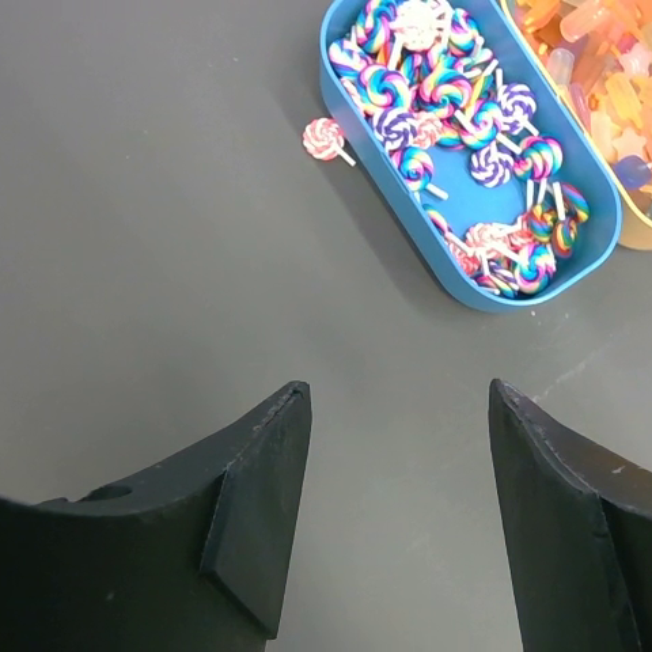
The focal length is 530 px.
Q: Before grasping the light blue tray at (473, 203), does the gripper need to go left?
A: No
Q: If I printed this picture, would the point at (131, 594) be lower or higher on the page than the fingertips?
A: Lower
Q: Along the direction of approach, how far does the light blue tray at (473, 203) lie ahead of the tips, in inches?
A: 6.7 in
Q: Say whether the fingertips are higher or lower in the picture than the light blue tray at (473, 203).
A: Lower
